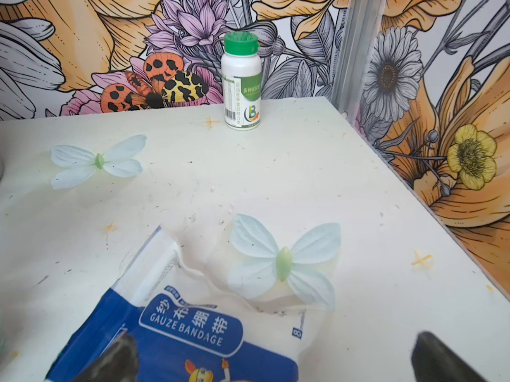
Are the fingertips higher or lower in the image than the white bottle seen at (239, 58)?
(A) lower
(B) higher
(A) lower
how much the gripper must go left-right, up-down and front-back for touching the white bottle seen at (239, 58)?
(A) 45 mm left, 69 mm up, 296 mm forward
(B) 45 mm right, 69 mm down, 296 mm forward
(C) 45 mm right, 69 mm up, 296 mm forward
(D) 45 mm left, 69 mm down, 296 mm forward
(A) 45 mm left, 69 mm up, 296 mm forward
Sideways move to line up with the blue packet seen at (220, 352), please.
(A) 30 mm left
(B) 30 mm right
(A) 30 mm left
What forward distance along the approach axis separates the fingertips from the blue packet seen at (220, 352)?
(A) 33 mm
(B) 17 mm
(A) 33 mm
